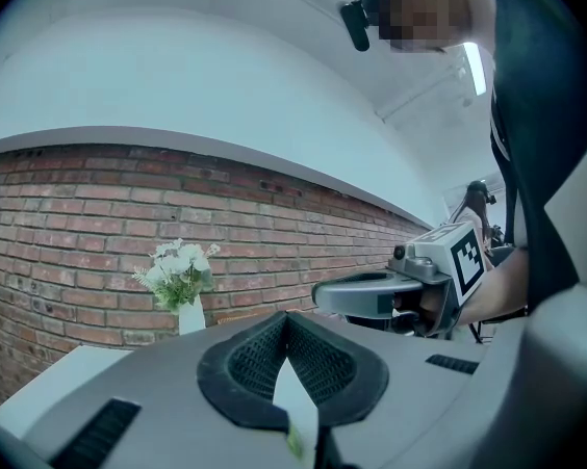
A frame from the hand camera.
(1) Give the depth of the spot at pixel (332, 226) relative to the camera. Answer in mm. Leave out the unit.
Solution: 859
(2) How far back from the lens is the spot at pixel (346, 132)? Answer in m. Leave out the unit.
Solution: 0.958
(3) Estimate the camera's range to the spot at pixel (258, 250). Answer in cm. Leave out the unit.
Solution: 59.8
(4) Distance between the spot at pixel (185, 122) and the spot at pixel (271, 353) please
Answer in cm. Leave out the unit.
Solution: 63.9
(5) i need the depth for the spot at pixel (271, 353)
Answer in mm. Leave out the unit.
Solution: 82
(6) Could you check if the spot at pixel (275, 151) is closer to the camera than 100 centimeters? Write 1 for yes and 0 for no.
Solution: 1
